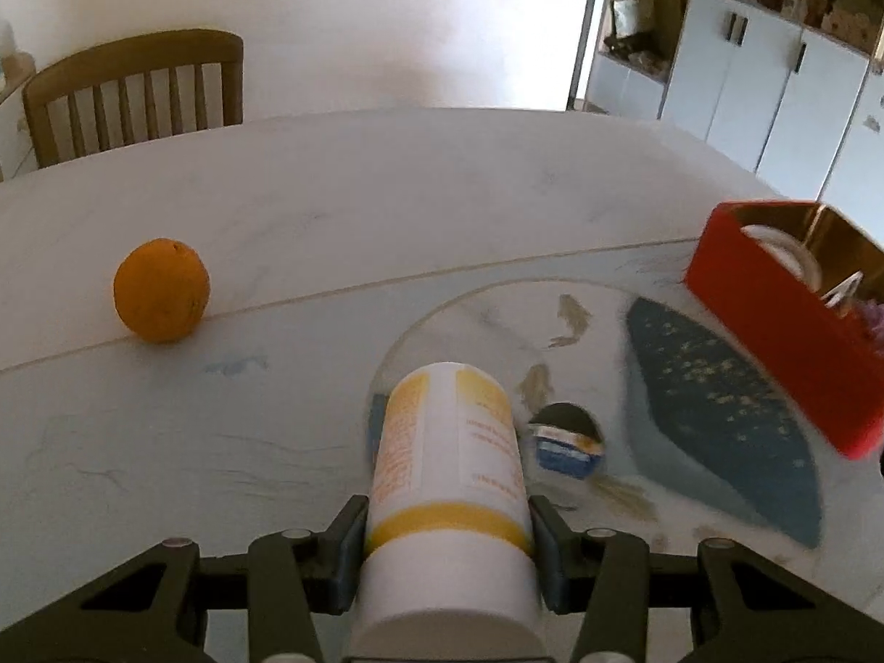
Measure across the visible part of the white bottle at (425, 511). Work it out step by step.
Actual span ≈ 3.8 cm
Edges: (368, 511), (529, 511)
Span in the image = 529 - 368 = 161 px
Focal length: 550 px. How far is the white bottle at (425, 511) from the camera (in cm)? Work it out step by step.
Distance = focal length * actual span / span in the image = 550 * 3.8 / 161 = 13.0 cm
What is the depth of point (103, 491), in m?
0.202
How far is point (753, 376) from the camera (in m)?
0.300
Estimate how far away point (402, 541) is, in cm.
11.3
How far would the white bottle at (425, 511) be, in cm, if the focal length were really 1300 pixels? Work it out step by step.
Distance = focal length * actual span / span in the image = 1300 * 3.8 / 161 = 30.7 cm
